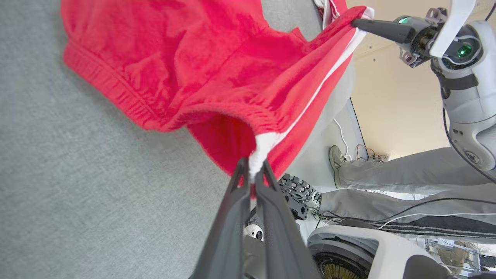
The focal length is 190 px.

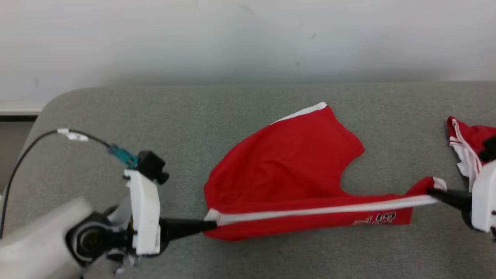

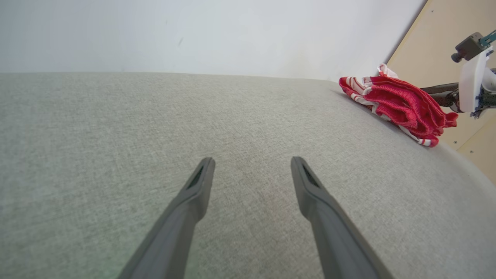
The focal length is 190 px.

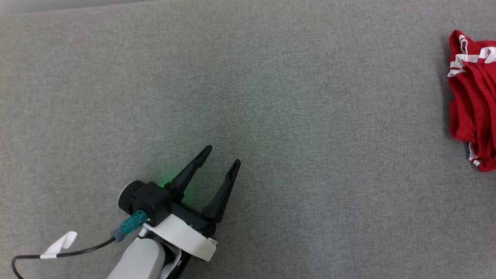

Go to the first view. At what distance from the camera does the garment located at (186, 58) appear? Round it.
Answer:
The image puts the garment located at (186, 58) at a depth of 0.17 metres.
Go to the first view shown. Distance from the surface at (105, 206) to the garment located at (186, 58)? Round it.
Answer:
The distance of the garment located at (186, 58) from the surface at (105, 206) is about 0.14 metres.
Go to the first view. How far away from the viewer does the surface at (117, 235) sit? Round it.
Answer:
The depth at the surface at (117, 235) is 0.15 metres.
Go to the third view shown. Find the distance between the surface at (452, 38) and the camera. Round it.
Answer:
The estimated depth of the surface at (452, 38) from the camera is 0.87 metres.
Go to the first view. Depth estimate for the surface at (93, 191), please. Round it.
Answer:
The distance from the camera to the surface at (93, 191) is 0.14 metres.
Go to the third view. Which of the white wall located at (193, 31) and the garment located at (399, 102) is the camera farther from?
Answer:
Of the white wall located at (193, 31) and the garment located at (399, 102), the camera is farther from the white wall.
